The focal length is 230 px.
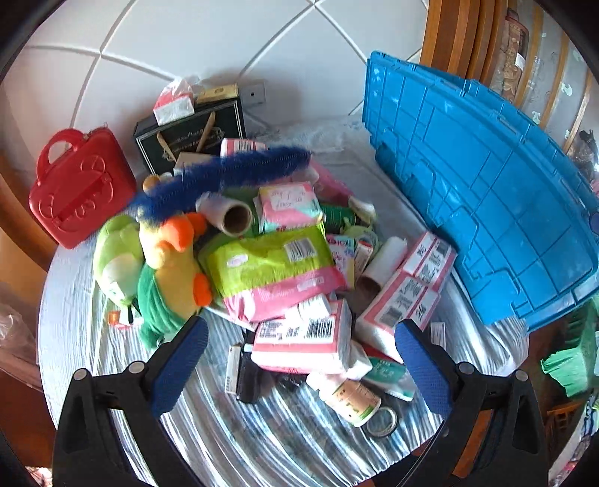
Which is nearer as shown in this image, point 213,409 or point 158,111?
point 213,409

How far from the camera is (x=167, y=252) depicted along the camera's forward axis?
0.754ft

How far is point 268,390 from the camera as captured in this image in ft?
0.97

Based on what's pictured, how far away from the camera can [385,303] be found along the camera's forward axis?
0.987 feet

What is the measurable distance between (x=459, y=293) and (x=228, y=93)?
67.7 cm

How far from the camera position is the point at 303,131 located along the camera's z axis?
670 mm

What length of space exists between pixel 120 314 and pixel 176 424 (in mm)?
213

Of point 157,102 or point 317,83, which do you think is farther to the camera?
point 317,83

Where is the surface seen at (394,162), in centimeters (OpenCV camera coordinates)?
(20.8, -20.0, 44.1)

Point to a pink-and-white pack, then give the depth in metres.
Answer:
[303, 345], 0.254 metres

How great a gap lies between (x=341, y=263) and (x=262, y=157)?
0.21 metres

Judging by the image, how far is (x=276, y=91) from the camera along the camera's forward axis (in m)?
0.58

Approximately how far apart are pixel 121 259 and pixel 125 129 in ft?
1.59

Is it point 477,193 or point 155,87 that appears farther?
point 155,87

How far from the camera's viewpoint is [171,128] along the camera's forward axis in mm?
421

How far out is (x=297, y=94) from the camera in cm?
62.0

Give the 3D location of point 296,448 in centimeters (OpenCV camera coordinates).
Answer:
(-0.4, 28.2, 24.5)

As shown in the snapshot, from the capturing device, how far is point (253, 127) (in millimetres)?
658
